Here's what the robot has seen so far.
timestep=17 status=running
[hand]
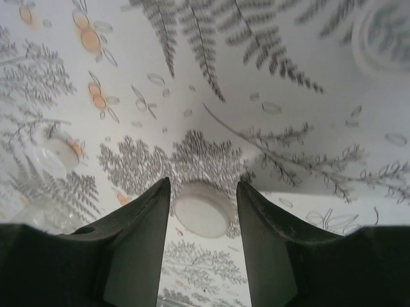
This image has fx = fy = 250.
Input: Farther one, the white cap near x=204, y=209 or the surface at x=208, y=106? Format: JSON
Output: {"estimate": "white cap near x=204, y=209"}
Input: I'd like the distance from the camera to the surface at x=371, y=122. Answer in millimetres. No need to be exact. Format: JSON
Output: {"estimate_mm": 101}
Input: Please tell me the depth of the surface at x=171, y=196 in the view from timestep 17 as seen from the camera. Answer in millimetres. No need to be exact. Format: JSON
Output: {"estimate_mm": 183}
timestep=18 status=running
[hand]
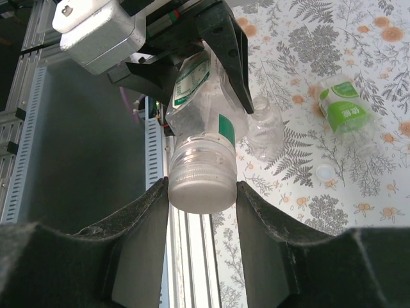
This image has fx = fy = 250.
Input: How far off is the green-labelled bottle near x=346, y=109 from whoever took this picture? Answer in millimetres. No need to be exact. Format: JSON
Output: {"estimate_mm": 426}
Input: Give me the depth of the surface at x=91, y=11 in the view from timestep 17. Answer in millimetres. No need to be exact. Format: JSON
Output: {"estimate_mm": 121}
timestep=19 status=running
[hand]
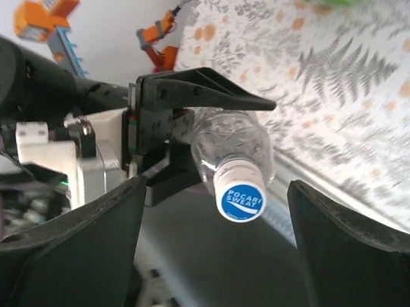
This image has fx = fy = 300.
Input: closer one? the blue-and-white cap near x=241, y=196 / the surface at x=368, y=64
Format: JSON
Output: {"estimate": "blue-and-white cap near x=241, y=196"}
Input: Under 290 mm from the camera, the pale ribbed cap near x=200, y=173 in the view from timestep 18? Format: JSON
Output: {"estimate": true}
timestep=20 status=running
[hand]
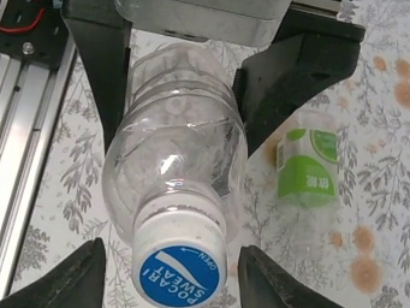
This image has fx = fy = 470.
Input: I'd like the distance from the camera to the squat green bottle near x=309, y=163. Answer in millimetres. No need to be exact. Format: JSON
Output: {"estimate_mm": 509}
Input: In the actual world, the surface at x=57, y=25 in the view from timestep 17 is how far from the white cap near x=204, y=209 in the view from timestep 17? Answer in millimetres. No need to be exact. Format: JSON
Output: {"estimate_mm": 132}
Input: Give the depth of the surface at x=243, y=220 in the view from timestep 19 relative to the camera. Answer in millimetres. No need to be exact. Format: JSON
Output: {"estimate_mm": 181}
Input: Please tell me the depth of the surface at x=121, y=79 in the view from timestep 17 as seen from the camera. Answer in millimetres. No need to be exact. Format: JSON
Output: {"estimate_mm": 138}
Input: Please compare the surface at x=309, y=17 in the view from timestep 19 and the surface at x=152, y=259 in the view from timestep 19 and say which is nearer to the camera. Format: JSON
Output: {"estimate": "surface at x=309, y=17 in the view from timestep 19"}
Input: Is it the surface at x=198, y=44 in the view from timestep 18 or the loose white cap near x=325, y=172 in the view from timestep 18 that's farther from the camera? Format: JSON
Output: {"estimate": "loose white cap near x=325, y=172 in the view from timestep 18"}
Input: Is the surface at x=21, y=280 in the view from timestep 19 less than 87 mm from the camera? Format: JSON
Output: {"estimate": true}
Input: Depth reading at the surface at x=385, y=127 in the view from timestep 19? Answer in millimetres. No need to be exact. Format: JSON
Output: {"estimate_mm": 400}
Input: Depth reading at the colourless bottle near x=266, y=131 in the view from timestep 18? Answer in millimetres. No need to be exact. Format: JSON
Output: {"estimate_mm": 393}
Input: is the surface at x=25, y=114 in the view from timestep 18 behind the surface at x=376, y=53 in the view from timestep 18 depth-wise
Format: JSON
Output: {"estimate": true}
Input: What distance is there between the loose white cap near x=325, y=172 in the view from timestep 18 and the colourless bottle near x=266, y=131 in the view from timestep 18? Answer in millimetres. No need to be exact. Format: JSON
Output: {"estimate_mm": 149}
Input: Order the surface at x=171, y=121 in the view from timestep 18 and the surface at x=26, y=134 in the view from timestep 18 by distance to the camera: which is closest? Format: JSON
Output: {"estimate": "surface at x=171, y=121 in the view from timestep 18"}
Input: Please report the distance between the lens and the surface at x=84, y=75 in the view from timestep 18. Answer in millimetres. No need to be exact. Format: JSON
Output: {"estimate_mm": 729}
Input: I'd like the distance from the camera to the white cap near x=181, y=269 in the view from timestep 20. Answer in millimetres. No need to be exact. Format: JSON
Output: {"estimate_mm": 138}
